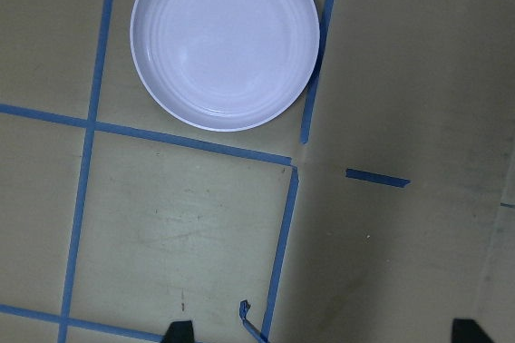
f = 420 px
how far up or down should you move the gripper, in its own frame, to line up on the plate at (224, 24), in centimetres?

19 cm up

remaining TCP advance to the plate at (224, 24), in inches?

13 in

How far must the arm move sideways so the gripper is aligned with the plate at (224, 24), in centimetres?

9 cm to the left

